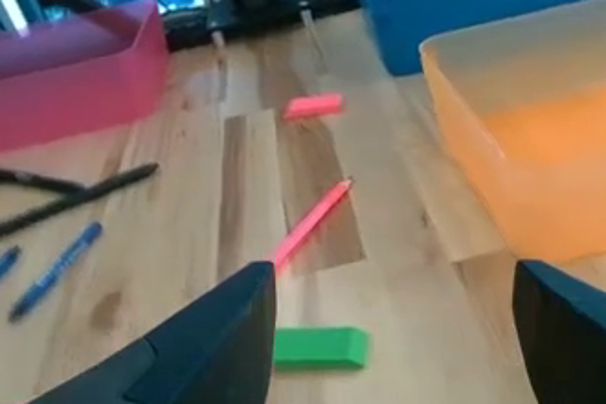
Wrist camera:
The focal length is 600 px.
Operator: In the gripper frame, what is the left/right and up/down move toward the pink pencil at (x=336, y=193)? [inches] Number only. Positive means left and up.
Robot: [0.7, -3.6]
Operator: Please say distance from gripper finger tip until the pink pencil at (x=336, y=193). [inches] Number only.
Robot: 11.4
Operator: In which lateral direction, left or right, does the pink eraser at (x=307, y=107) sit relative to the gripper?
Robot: left
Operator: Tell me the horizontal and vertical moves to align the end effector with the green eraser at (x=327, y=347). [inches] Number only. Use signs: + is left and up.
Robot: [0.8, -4.7]
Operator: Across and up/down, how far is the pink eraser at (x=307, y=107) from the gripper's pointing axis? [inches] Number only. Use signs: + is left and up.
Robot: [1.8, -2.5]
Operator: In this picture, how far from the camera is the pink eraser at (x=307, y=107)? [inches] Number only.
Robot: 20.1
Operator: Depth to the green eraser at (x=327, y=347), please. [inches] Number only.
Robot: 11.2
